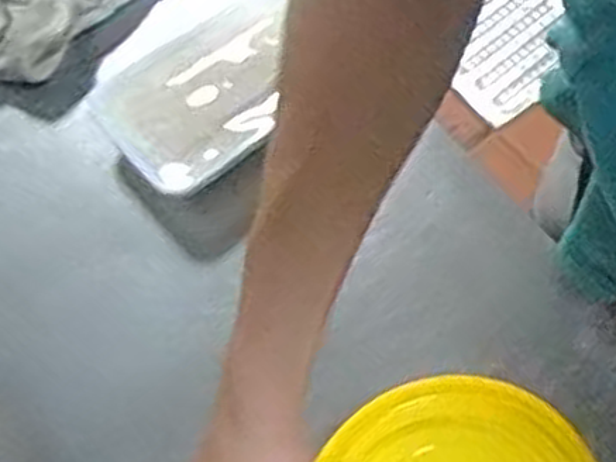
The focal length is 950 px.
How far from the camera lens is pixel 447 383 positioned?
1.701 ft

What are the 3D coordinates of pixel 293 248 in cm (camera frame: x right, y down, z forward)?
(-0.4, 0.7, 43.1)

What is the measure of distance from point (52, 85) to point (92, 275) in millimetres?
166

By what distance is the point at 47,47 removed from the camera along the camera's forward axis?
2.421 feet

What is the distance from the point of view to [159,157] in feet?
2.22

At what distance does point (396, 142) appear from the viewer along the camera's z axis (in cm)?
43.1

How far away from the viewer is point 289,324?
44.3 cm

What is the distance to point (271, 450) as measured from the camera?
0.46 m

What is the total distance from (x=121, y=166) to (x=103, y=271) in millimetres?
79

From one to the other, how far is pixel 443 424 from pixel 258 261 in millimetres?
149

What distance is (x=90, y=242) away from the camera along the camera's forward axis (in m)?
0.69

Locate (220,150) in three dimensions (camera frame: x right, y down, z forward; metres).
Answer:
(-0.054, -0.054, 0.648)

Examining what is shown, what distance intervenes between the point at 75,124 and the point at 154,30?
10.6 cm

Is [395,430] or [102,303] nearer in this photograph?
[395,430]

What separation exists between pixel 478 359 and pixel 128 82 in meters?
0.31

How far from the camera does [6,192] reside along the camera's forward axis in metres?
0.71

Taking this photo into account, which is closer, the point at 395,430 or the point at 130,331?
the point at 395,430

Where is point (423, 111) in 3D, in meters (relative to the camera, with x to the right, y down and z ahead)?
(0.053, -0.054, 0.430)

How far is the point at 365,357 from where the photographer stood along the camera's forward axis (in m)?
0.61

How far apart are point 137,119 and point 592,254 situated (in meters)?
0.34
